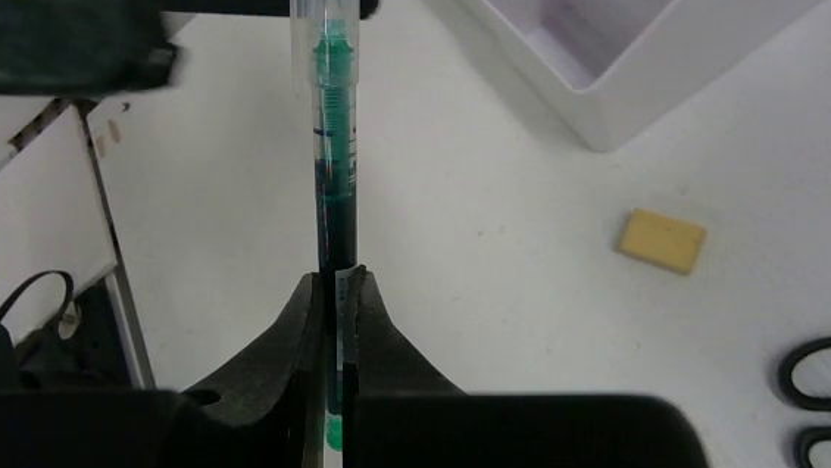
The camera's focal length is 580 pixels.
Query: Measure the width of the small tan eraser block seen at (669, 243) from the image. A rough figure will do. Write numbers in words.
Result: Twenty-three millimetres
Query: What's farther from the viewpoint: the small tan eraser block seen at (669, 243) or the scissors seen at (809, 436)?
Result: The small tan eraser block
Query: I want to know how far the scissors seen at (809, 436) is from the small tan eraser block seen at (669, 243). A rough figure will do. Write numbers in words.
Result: Ninety-two millimetres
